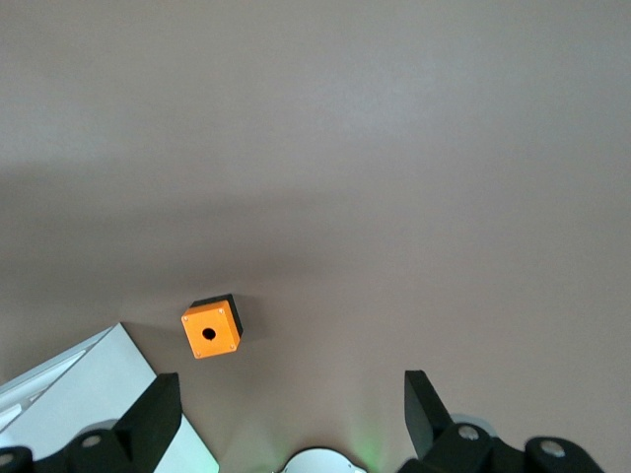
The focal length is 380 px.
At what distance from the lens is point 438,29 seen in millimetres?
563

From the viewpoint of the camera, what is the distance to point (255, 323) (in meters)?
0.686

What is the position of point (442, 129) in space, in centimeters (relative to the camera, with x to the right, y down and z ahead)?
(19.6, -17.1, 59.9)

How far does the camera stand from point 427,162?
0.612 metres

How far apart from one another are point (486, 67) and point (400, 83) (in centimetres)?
13.1

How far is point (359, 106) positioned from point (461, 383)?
534 mm

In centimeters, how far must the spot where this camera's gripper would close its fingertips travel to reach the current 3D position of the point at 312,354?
55.8

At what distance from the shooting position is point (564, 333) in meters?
0.684

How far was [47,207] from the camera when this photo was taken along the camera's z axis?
0.637 m

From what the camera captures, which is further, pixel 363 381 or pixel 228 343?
pixel 363 381

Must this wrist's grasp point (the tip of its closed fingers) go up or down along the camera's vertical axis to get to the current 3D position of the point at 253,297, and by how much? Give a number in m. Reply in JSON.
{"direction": "down", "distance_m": 0.044}

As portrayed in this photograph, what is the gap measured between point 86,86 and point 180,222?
0.831 ft

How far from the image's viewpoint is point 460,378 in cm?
70.9

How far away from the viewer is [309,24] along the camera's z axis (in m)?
0.564

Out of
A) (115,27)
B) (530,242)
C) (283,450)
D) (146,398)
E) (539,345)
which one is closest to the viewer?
(146,398)

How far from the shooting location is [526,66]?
22.61 inches

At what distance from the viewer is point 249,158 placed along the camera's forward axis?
615mm

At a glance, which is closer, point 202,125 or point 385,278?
point 202,125

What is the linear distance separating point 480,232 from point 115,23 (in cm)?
66.0

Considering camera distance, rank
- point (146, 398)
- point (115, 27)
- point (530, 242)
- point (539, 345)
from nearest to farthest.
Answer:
point (146, 398), point (115, 27), point (530, 242), point (539, 345)

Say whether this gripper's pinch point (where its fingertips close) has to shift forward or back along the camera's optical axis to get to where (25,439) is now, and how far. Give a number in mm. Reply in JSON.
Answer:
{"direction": "forward", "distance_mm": 261}

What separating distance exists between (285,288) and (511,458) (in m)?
0.579

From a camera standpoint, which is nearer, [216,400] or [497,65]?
[497,65]

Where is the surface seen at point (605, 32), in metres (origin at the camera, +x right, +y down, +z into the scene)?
(0.427, -0.305, 0.561)

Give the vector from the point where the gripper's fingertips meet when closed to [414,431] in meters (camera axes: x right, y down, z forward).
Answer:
(0.044, 0.007, -0.033)

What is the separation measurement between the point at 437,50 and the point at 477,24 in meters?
0.068

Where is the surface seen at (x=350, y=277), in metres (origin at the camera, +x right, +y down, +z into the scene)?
(0.057, 0.068, 0.662)
